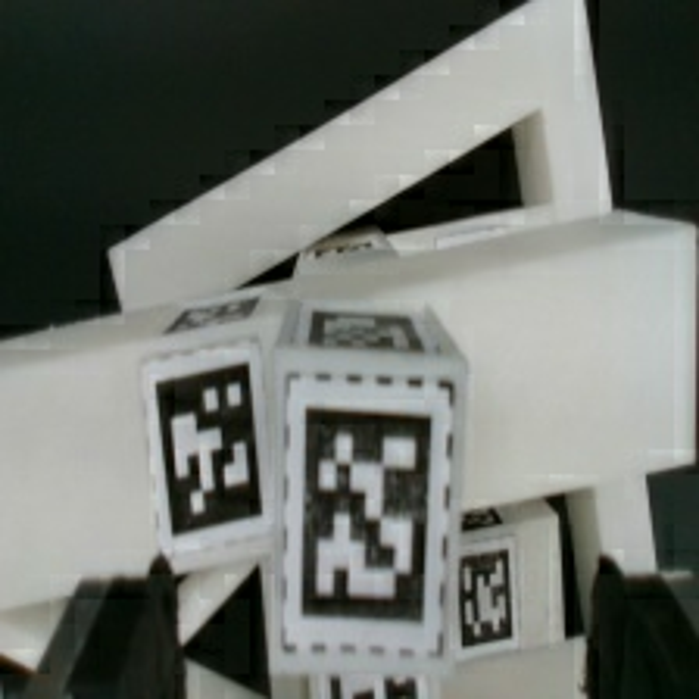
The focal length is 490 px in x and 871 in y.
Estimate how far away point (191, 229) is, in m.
0.17
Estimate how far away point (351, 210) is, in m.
0.17
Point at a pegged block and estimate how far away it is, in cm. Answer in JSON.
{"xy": [369, 457], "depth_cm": 7.5}
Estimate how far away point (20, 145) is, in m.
0.19
